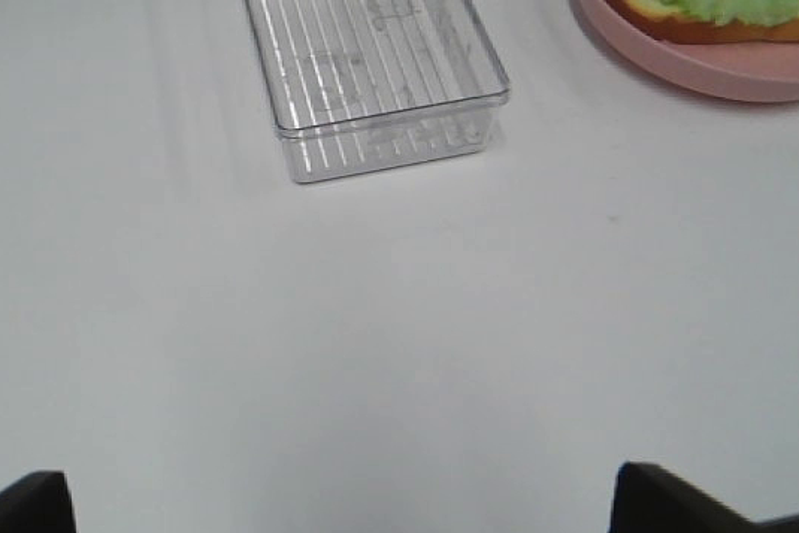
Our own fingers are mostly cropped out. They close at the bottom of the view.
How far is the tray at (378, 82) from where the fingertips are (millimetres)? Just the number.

403

